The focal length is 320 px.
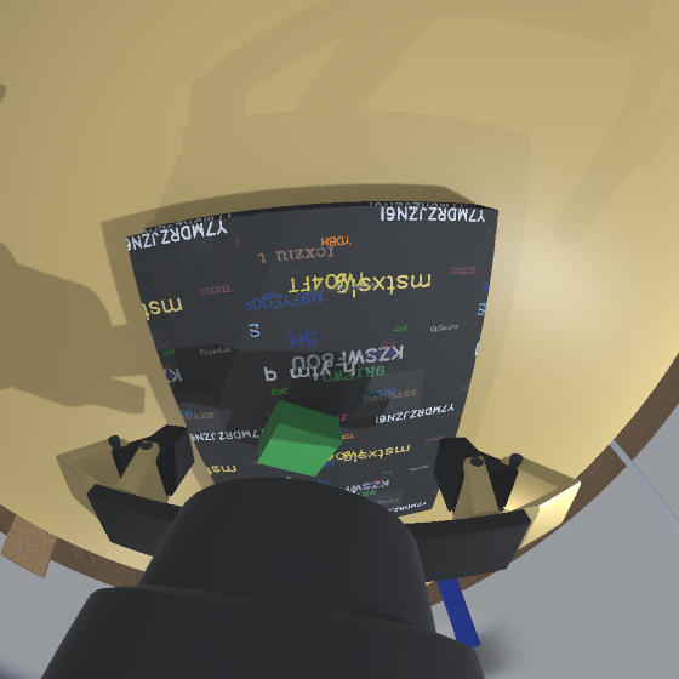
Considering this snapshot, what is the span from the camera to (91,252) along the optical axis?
0.296 ft

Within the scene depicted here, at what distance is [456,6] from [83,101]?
0.442 ft

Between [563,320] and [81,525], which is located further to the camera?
[81,525]

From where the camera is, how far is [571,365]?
0.511ft

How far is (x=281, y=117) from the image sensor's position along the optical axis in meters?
0.081

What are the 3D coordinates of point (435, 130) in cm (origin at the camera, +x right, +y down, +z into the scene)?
(3.3, -7.1, 8.9)

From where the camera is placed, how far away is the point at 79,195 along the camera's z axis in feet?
0.259

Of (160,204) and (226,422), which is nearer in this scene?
(160,204)

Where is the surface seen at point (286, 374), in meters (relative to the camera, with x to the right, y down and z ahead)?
(-0.018, 0.012, 0.110)

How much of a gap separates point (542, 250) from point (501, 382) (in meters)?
0.070

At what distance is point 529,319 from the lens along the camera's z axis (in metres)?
0.133

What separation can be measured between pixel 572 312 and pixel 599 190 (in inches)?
2.53

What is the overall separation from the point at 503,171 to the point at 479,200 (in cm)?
1.6

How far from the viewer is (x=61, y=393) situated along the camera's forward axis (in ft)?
0.380

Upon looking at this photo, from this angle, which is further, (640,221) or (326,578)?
(640,221)

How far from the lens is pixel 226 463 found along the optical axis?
12.9 centimetres

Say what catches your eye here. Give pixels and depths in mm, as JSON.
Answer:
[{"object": "block", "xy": [298, 439], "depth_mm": 109}, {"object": "book", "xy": [323, 332], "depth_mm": 104}]

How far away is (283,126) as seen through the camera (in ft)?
0.273
